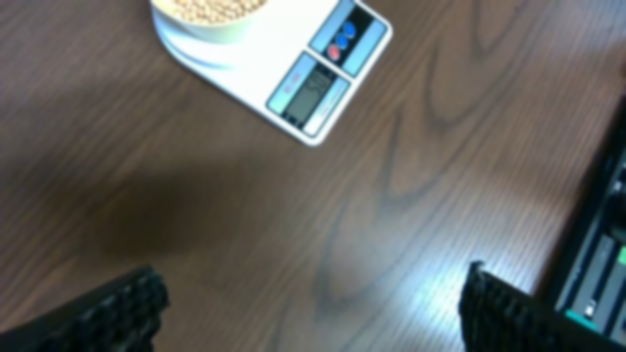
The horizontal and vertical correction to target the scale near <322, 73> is 0.7cm to the right and 2.7cm up.
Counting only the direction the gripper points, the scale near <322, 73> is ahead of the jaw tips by 24.6cm.
